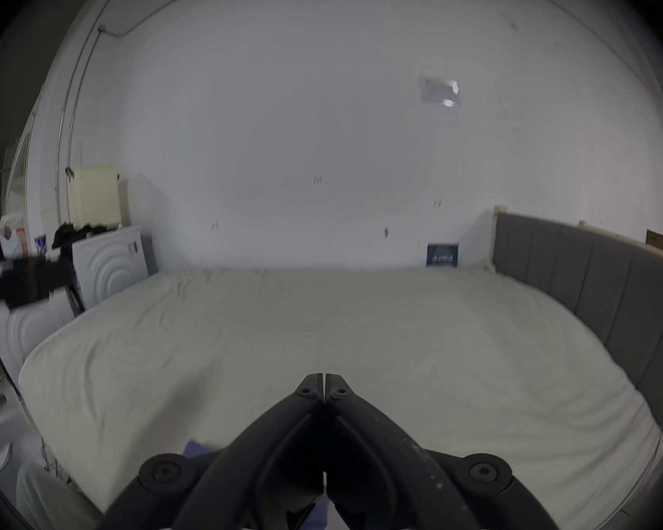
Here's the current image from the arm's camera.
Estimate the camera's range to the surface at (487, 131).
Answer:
Maybe 932 millimetres.
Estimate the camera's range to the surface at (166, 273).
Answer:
Maybe 1194 millimetres.
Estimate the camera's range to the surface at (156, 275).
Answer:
Maybe 1167 millimetres.
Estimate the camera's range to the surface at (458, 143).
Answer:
Maybe 985 millimetres.
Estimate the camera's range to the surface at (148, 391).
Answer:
Maybe 336 millimetres.
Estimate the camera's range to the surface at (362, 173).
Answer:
Maybe 1097 millimetres.
